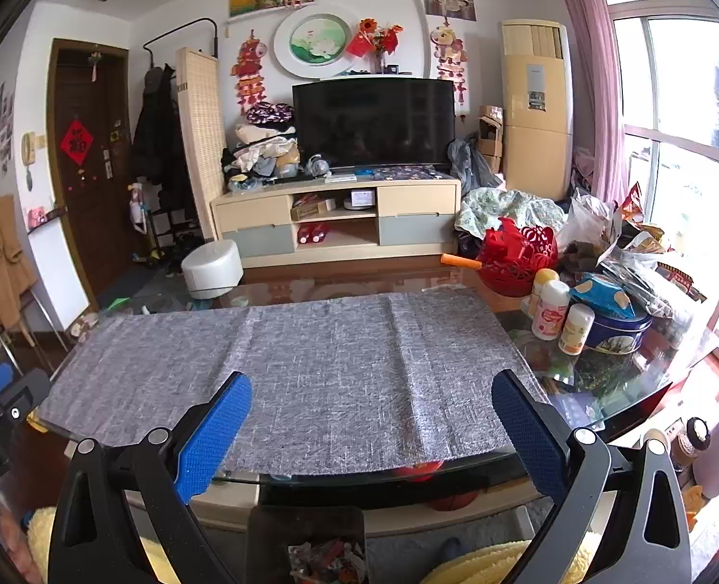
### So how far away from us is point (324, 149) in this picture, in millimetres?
around 1818 millimetres

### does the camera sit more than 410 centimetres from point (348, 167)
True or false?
false

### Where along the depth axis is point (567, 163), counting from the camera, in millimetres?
around 1435 millimetres

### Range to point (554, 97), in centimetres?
around 126.4 centimetres

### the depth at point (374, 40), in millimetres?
around 1491 millimetres

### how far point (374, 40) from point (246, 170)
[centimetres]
around 126.1 centimetres

